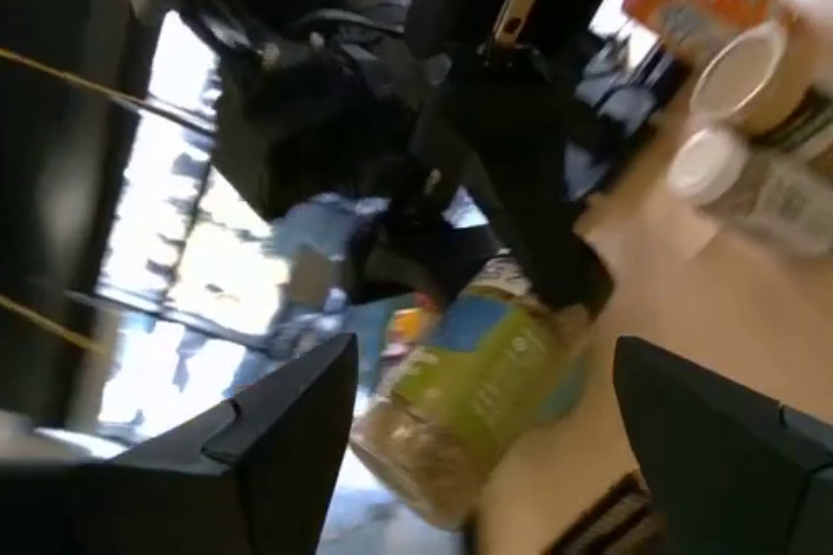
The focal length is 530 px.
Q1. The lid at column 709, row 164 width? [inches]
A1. around 1.5 in

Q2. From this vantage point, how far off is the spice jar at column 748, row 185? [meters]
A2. around 0.300 m

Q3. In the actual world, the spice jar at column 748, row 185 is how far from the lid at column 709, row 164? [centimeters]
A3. around 2.5 cm

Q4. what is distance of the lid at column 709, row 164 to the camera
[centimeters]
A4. around 30.2 cm

